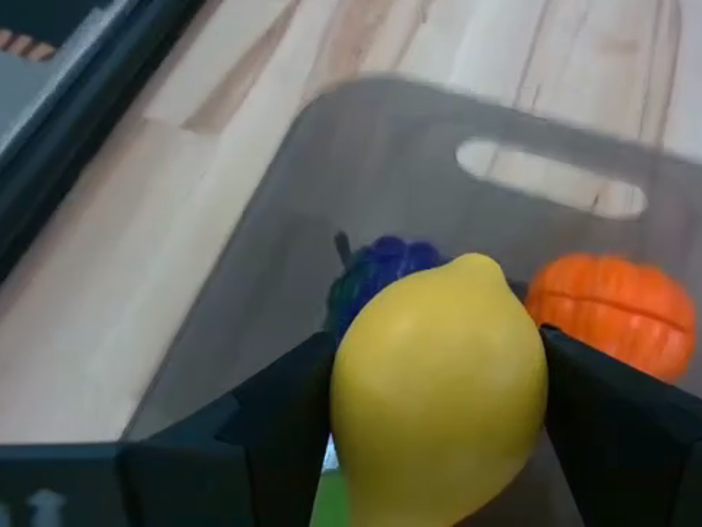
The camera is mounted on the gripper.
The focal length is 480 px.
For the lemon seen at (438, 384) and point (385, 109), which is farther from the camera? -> My answer is point (385, 109).
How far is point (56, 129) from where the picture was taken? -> 219 millimetres from the camera.
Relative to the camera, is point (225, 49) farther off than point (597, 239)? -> Yes.
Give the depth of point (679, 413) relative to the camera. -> 61 millimetres from the camera.
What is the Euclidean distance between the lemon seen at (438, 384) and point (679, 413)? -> I'd say 36 millimetres.
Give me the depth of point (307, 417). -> It's roughly 82 millimetres from the lens.
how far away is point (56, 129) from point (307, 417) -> Approximately 202 millimetres.
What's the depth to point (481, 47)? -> Point (481, 47) sits about 241 millimetres away.
